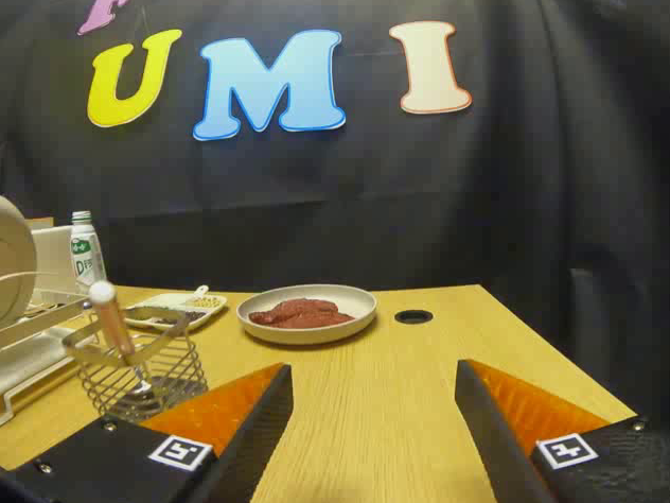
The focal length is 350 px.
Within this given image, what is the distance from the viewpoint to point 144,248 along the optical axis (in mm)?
750

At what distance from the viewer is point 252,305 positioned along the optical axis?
527mm

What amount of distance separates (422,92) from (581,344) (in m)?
0.713

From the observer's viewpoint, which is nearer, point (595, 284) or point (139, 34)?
point (595, 284)

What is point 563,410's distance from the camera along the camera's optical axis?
0.087m

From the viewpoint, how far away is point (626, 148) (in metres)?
0.458

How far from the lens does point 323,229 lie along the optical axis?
723 mm

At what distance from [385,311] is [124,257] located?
2.143 feet

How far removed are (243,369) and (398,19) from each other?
33.97 inches

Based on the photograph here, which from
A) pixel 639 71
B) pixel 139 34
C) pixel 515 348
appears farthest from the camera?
pixel 139 34

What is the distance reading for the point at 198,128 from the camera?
706 millimetres

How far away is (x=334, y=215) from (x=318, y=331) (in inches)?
14.82

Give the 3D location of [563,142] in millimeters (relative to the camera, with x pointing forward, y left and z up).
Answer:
(579, -473, 259)

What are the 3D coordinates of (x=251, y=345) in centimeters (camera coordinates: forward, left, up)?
(41.1, 10.6, -13.4)

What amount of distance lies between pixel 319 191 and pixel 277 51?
40.0 centimetres

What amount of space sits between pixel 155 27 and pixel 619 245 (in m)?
1.284

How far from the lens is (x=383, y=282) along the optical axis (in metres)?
0.729

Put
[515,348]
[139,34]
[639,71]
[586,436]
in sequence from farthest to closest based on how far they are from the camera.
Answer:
[139,34], [639,71], [515,348], [586,436]

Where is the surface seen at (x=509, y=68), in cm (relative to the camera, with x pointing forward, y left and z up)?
(61.1, -38.3, 47.7)

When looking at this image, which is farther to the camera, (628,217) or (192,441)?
(628,217)

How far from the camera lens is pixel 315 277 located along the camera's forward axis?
0.738 m

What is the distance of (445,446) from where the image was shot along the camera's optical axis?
200 mm
